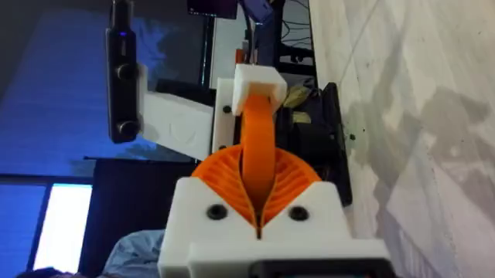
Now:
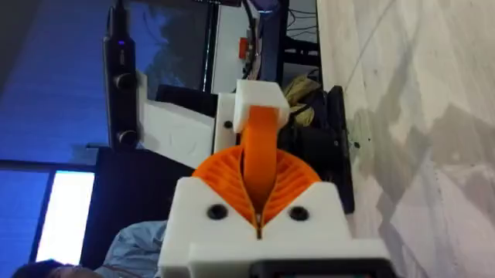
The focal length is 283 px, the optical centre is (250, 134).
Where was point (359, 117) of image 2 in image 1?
[353, 110]
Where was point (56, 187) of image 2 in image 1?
[54, 199]
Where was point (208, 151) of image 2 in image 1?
[207, 141]
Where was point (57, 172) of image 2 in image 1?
[54, 185]
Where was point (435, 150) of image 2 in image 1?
[426, 131]
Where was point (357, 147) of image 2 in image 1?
[353, 139]
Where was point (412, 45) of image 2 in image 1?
[401, 35]
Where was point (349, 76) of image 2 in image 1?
[343, 72]
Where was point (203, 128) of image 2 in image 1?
[202, 116]
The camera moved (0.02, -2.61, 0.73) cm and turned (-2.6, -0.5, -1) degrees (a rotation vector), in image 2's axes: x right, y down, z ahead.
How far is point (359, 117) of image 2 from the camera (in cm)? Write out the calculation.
Same point in image 1: (353, 110)
Lens distortion: small
Without the rotation = (353, 110) rotated by (2.6, 0.5, 1) degrees = (357, 99)
Disparity in y = 99 − 117 = -18 px
Pixels from centre = 99 − 134 = -35 px
Depth = (focal length × move down − pixels from centre × move ahead) / disparity = (283 × (-2.61) − (-35) × 0.73) / (-18) = (-738.63 − (-25.55)) / (-18) = -713.08 / (-18) = 39.6 cm
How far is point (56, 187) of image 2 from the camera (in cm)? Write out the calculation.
Same point in image 1: (54, 199)
Lens distortion: small
Without the rotation = (54, 199) rotated by (2.6, 0.5, 1) degrees = (58, 182)
Disparity in y = 182 − 187 = -5 px, too small to triangulate
Depth by eye ≈ 201.9 cm
